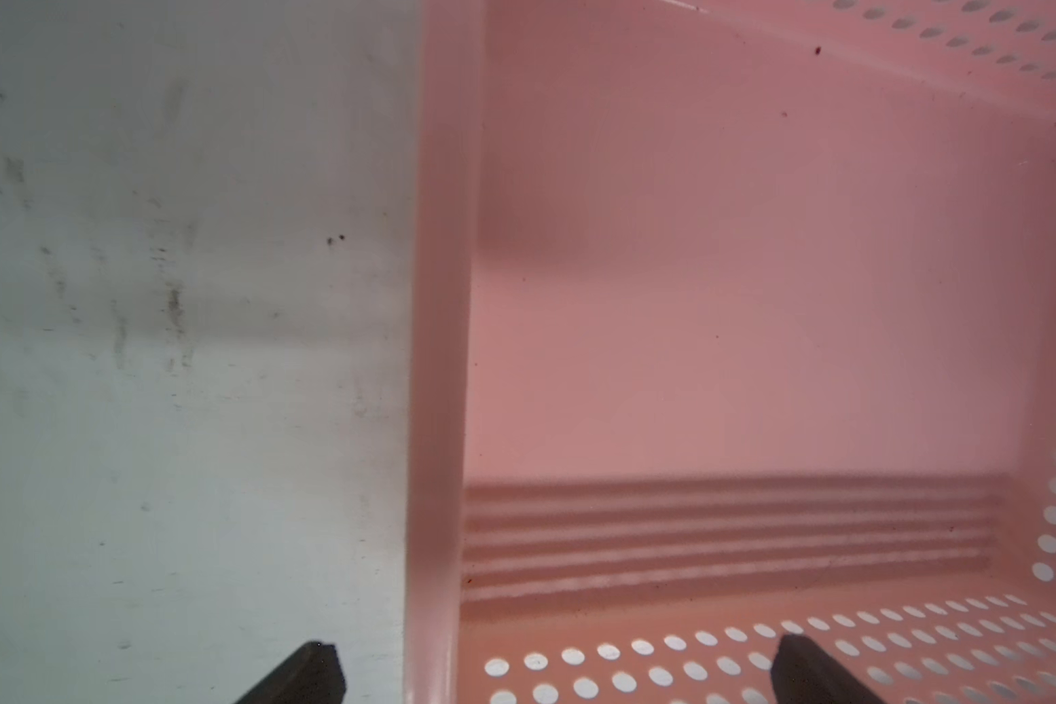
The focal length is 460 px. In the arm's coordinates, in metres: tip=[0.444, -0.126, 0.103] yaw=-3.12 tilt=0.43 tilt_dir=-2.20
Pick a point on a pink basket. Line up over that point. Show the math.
Pink basket: pixel (827, 247)
Spot straight below the gripper: (498, 508)
Error right in the image ≈ 0.150 m
Error up in the image ≈ 0.100 m
Image right, in the arm's axes = (cos(yaw), sin(yaw)) = (cos(-3.12), sin(-3.12)) = (-1.000, -0.022)
Image up, in the arm's axes = (-sin(yaw), cos(yaw)) = (0.022, -1.000)
Move = error right × image right + error up × image up = 0.150 × (-1.000, -0.022) + 0.100 × (0.022, -1.000) = (-0.148, -0.103) m
New position = tip + move = (0.444, -0.126) + (-0.148, -0.103) = (0.296, -0.229) m
Length of the move = √((-0.148)² + (-0.103)²) = 0.180 m
Already lined up (within 0.02 m)? 0.180 ≥ 0.02, so no
